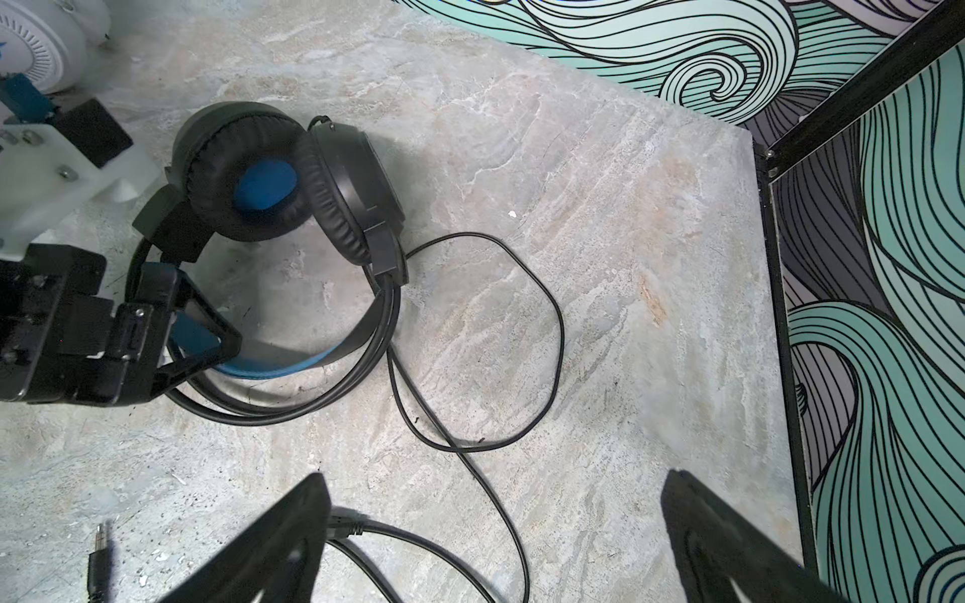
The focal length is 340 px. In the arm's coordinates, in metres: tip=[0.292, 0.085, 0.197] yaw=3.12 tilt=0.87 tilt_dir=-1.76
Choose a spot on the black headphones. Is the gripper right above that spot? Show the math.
Black headphones: at (256, 174)
Going straight down, the gripper lands at: (444, 462)
Gap right in the image ≈ -0.146 m
Gap up in the image ≈ 0.177 m
Image right, in the arm's axes = (cos(yaw), sin(yaw)) = (cos(3.12), sin(3.12)) = (-1.000, 0.022)
Image up, in the arm's axes = (-sin(yaw), cos(yaw)) = (-0.022, -1.000)
Move = gap right × image right + gap up × image up = -0.146 × (-1.000, 0.022) + 0.177 × (-0.022, -1.000) = (0.142, -0.180) m
New position = tip + move = (0.292, 0.085) + (0.142, -0.180) = (0.434, -0.095) m
Length of the move = √(0.142² + (-0.180)²) = 0.229 m
Lined up (within 0.02 m)? 0.229 ≥ 0.02, so no
